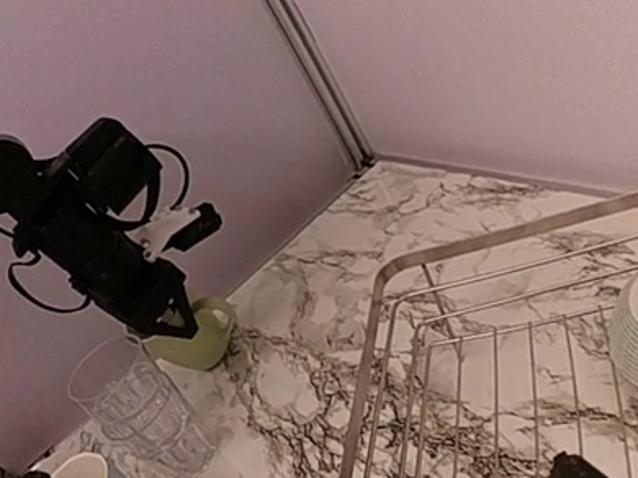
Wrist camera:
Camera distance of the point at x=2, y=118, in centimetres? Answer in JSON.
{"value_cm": 59.4}
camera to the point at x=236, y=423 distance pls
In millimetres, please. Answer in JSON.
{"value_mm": 542}
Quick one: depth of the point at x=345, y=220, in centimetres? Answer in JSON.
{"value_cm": 74.5}
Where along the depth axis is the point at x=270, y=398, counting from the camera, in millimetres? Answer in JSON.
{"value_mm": 549}
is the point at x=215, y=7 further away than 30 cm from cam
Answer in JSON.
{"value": true}
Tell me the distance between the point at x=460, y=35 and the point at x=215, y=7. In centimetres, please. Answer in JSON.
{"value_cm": 34.4}
